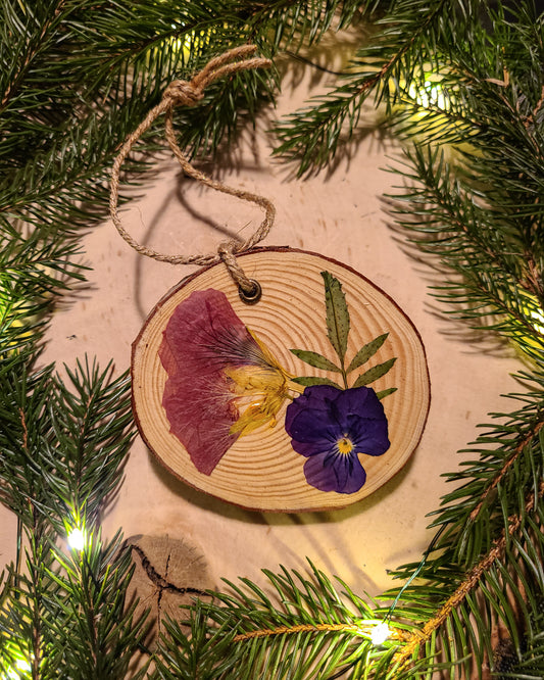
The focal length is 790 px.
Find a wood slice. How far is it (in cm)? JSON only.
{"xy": [283, 332], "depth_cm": 21.4}
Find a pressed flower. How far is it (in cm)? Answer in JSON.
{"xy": [216, 379], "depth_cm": 21.3}
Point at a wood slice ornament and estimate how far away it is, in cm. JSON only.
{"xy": [274, 365], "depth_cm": 21.3}
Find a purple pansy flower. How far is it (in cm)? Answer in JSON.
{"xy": [337, 434], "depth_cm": 20.9}
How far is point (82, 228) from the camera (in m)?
0.23
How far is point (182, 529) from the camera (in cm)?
21.5
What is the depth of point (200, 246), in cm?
23.0
